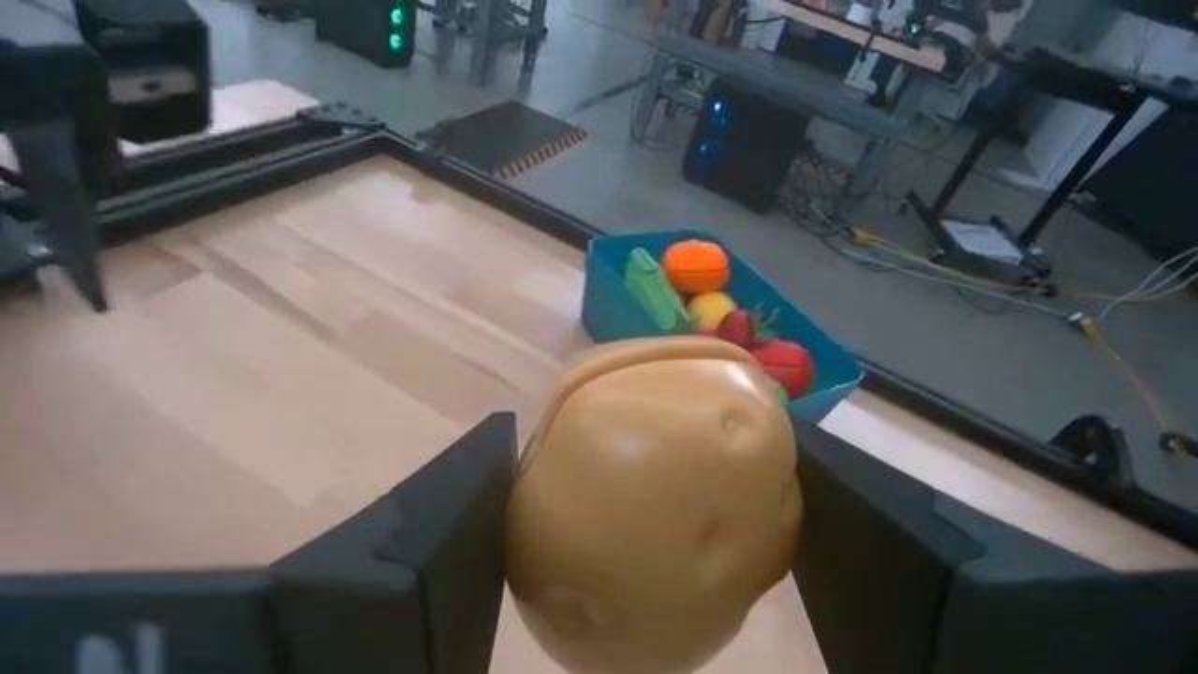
If the tan toy potato were picked up and set down right beside the orange toy fruit at (697,259), would it have moved mostly toward the camera or away from the camera? Answer in JSON.
Answer:
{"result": "away from the camera"}
If this photo were converted to a disparity image with closer points shown lighter, which would be lighter, the blue rectangular plastic tupperware or the tan toy potato? Answer in JSON.
Answer:
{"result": "the tan toy potato"}
